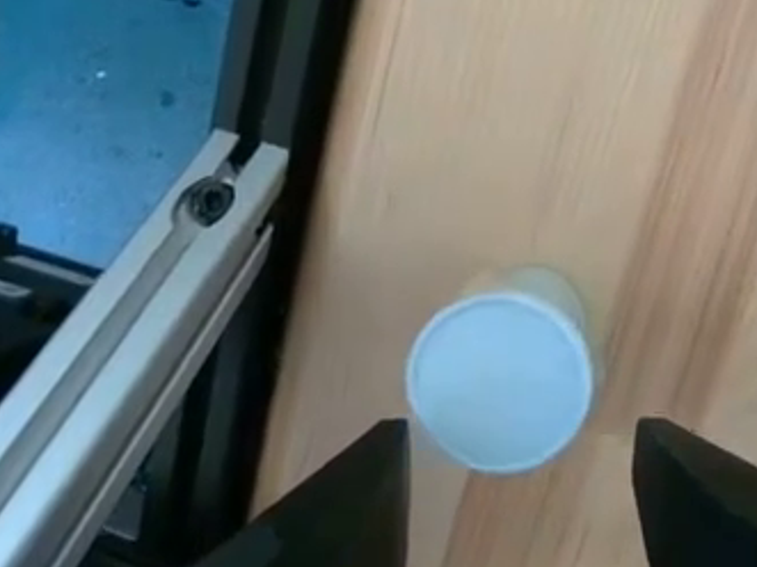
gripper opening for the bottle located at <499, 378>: 1 inch.
